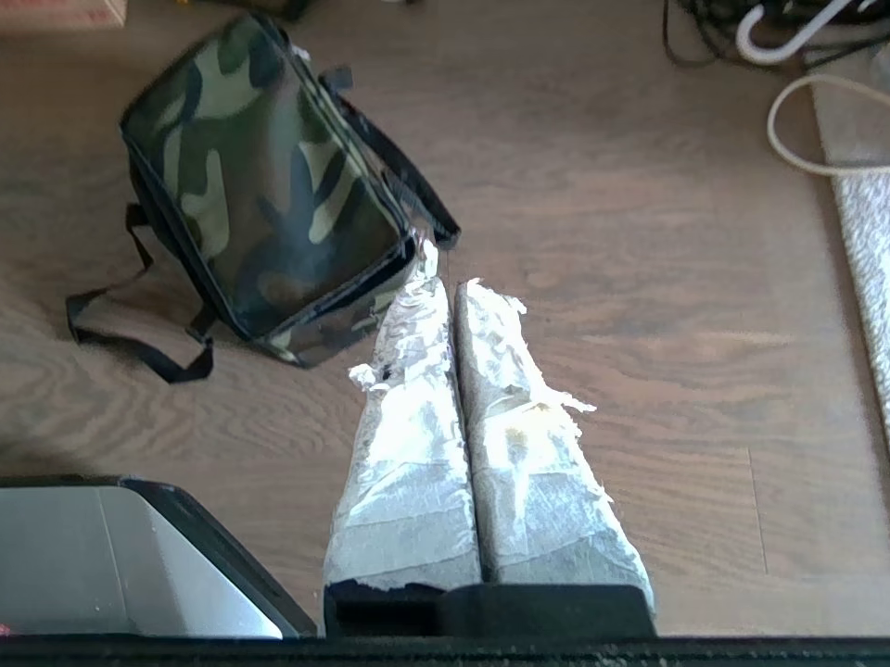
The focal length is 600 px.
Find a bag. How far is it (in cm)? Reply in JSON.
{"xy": [273, 182], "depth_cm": 56.3}
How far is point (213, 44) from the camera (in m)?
0.601
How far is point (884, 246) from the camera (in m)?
0.683
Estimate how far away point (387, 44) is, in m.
0.792
